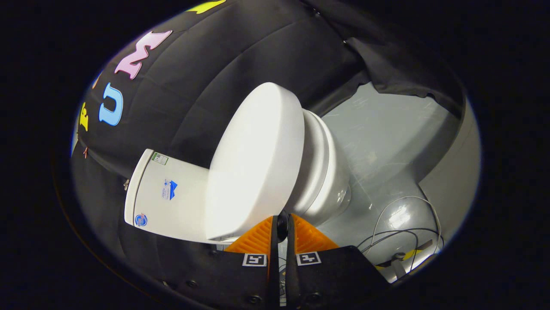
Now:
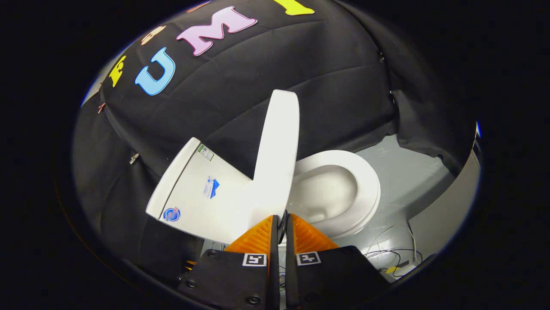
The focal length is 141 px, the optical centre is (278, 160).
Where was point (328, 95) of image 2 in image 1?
[267, 61]
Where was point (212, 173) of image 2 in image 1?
[168, 175]
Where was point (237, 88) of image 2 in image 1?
[175, 89]
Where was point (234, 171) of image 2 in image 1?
[191, 167]
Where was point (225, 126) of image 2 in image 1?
[181, 127]
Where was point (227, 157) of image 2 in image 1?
[197, 155]
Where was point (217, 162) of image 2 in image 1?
[172, 164]
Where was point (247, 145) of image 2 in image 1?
[208, 138]
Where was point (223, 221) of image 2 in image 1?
[187, 220]
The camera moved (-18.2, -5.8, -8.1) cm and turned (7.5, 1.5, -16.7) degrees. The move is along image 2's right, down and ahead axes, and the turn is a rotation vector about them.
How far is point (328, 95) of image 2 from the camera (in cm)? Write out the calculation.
In image 1: (267, 61)
Lens distortion: too large to triangulate
Depth by eye: about 62.1 cm
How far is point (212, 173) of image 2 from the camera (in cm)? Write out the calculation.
In image 1: (168, 175)
Lens distortion: too large to triangulate
Depth by eye: about 46.2 cm
